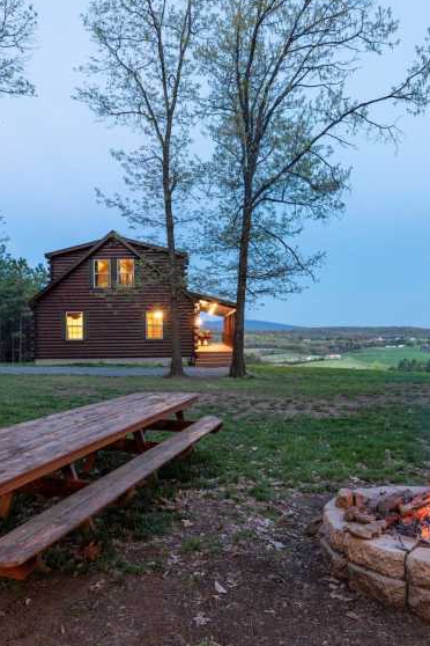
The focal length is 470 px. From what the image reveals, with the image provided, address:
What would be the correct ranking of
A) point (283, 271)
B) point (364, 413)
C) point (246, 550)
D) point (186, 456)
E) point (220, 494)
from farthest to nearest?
point (283, 271) > point (364, 413) > point (186, 456) > point (220, 494) > point (246, 550)

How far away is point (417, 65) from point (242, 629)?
55.3ft

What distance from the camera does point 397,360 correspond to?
95.2 feet

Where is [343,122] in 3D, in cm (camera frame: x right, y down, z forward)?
(436, -678, 1590)

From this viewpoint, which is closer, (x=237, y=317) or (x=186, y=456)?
(x=186, y=456)

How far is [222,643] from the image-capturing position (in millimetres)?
2498

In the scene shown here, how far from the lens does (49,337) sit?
78.1ft

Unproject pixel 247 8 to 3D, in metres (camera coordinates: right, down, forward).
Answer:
(1.12, -10.73, 16.08)

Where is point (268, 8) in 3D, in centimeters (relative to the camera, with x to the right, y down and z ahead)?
(180, -1053, 1578)

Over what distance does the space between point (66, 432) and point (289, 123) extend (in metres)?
15.2

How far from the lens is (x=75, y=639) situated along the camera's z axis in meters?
2.49

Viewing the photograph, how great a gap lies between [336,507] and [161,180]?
1528 cm

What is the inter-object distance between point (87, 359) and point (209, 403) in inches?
600

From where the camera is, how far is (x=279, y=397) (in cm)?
1088

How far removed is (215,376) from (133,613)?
45.8ft

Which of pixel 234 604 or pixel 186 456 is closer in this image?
pixel 234 604

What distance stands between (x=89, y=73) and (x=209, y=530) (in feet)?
55.6

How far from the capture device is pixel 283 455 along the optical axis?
19.3 feet

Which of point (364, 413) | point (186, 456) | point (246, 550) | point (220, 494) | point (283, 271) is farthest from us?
point (283, 271)

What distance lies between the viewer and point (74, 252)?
2402cm

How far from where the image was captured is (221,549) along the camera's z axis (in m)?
3.50

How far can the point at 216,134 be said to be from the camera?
16.9 m

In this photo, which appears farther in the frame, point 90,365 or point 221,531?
point 90,365
